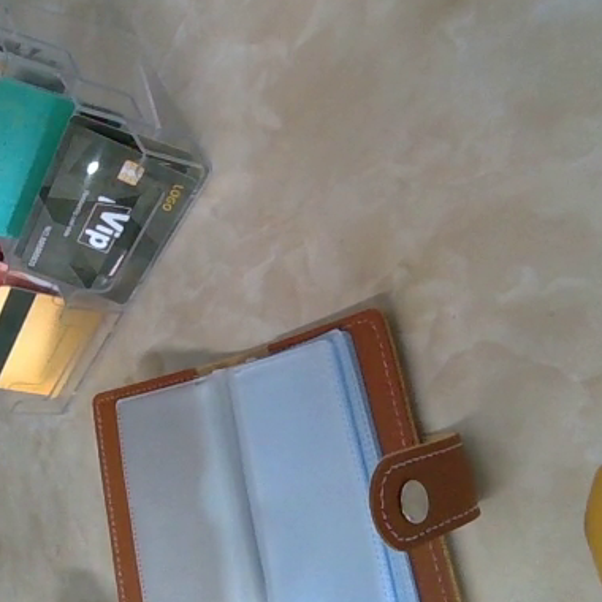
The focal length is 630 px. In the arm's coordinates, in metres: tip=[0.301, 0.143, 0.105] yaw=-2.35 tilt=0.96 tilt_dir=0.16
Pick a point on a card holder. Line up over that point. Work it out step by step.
Card holder: pixel (252, 472)
Where the gripper would land: (567, 415)
Offset right in the image ≈ -0.111 m
Offset up in the image ≈ -0.034 m
Image right, in the arm's axes = (cos(yaw), sin(yaw)) = (cos(-2.35), sin(-2.35)) = (-0.703, -0.711)
Image up, in the arm's axes = (-sin(yaw), cos(yaw)) = (0.711, -0.703)
Move = offset right × image right + offset up × image up = -0.111 × (-0.703, -0.711) + (-0.034) × (0.711, -0.703) = (0.054, 0.103) m
Target = tip + move = (0.301, 0.143) + (0.054, 0.103) = (0.355, 0.246) m
Distance to move = √(0.054² + 0.103²) = 0.116 m
Lined up before the move (within 0.02 m)? 0.116 ≥ 0.02, so no
